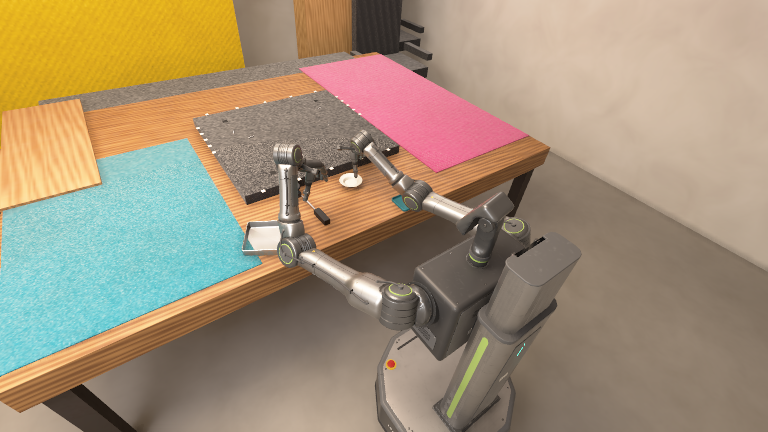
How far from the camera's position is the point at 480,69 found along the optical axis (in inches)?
151.28

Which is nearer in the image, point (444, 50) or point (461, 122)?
point (461, 122)

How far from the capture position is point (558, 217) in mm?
2780

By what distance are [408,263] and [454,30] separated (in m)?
2.90

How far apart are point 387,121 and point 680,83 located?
210.6 cm

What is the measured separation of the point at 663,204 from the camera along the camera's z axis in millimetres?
2879

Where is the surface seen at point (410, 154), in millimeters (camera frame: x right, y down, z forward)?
(145, -336, 1966)

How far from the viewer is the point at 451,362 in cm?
158.8

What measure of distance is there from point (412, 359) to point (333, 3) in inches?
114.85

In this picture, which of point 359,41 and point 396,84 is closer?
point 396,84

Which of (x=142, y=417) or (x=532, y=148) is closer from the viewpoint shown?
(x=142, y=417)

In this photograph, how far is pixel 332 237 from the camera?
146.5 cm

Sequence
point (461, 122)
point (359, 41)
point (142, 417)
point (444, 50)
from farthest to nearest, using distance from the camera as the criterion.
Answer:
point (444, 50)
point (359, 41)
point (461, 122)
point (142, 417)

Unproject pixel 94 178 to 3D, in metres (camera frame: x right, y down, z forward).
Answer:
(-1.289, -0.167, 1.605)

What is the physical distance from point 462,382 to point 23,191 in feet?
6.28

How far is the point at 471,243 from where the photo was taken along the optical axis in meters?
1.14

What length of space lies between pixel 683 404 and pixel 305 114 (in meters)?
2.49

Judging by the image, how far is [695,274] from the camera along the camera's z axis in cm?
243.4

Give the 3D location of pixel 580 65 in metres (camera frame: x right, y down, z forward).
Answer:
(1.644, -1.259, 3.015)

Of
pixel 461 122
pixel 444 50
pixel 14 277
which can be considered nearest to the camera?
pixel 14 277

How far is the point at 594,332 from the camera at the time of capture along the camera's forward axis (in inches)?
80.63

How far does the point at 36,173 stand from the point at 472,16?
3.72 m

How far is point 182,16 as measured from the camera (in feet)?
8.15
